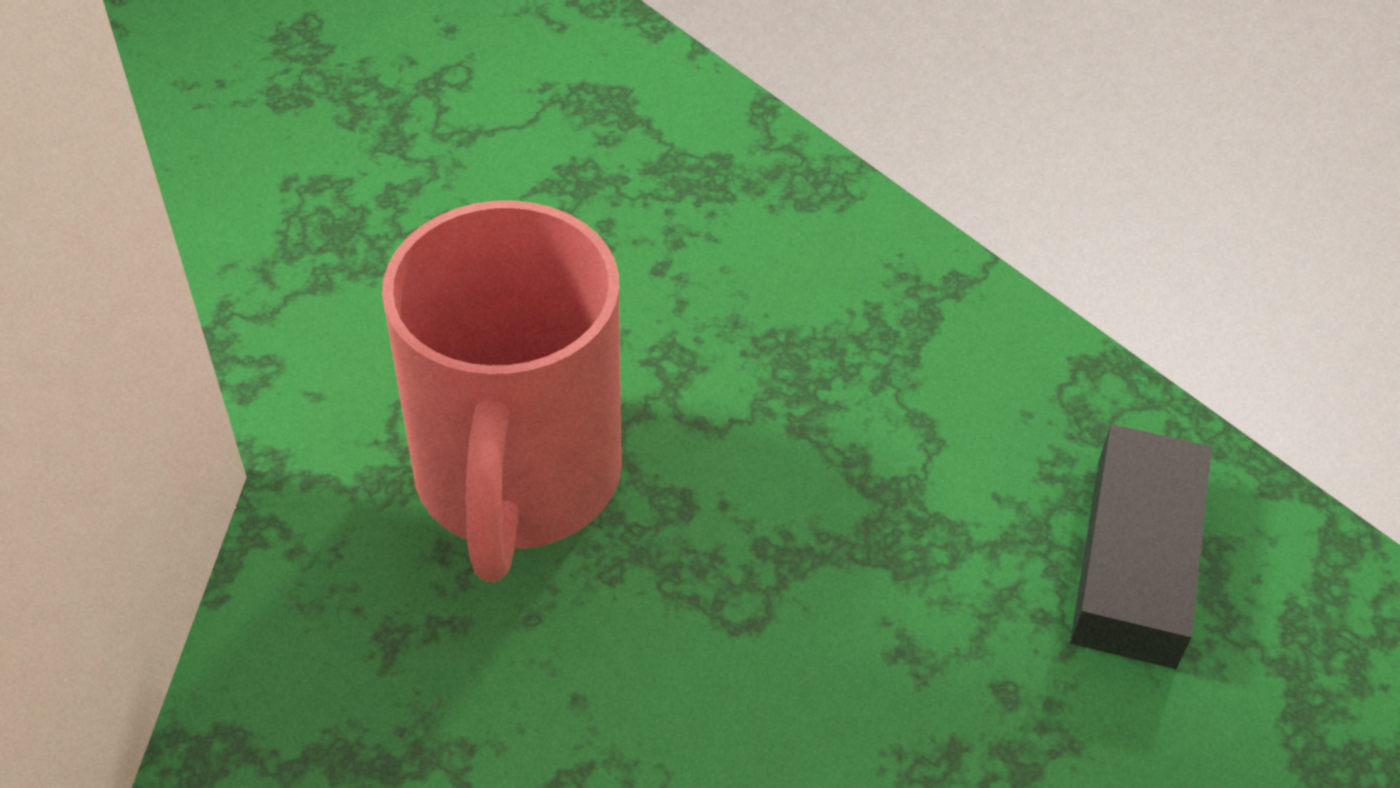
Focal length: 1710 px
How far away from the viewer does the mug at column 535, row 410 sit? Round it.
50 cm

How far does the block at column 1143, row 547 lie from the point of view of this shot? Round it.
53 cm

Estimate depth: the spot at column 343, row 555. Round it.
55 cm

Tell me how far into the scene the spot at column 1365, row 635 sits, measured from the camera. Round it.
54 cm

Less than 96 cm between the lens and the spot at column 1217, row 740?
yes

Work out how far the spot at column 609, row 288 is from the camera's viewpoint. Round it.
50 cm

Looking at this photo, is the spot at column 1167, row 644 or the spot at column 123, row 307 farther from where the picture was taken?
the spot at column 1167, row 644

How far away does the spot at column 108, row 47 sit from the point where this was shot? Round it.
42 cm

